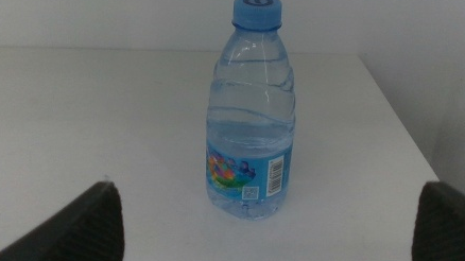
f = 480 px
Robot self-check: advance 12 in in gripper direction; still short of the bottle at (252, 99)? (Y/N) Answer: N
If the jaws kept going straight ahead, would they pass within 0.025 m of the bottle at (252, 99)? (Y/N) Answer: N
